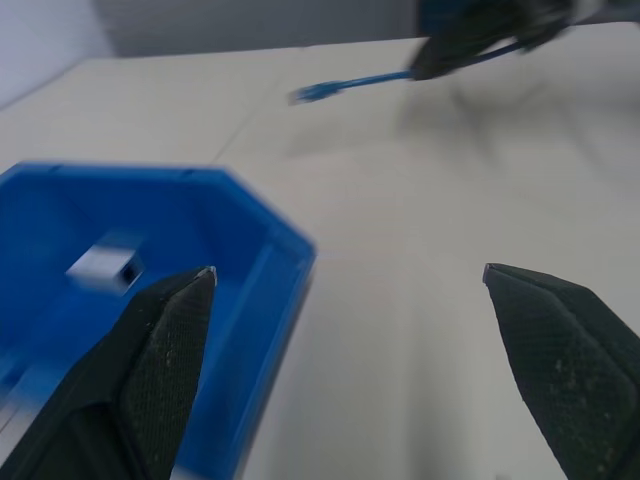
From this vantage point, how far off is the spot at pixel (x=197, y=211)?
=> 0.200 meters
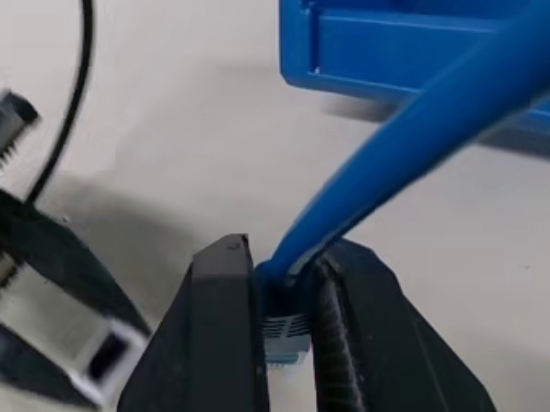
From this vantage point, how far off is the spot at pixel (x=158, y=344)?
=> 0.072 meters
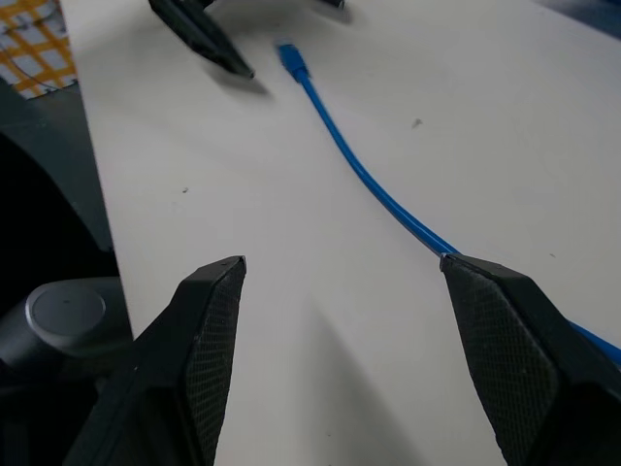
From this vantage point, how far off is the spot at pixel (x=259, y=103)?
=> 0.226 meters
